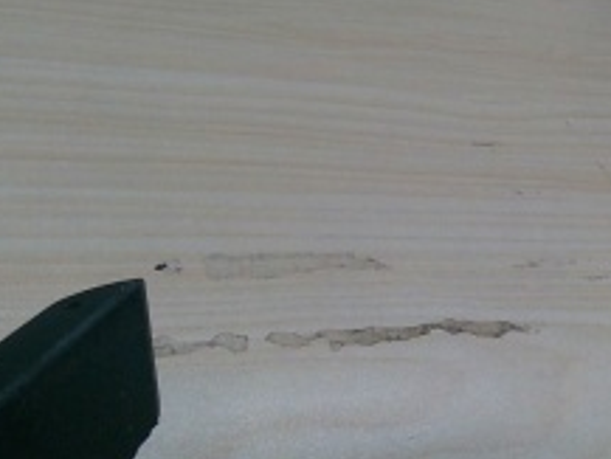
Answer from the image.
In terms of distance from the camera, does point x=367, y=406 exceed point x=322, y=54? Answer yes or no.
No.
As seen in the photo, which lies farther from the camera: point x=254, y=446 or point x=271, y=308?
Point x=271, y=308.
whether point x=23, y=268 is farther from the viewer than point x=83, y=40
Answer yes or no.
No.
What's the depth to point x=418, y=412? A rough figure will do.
13 cm.
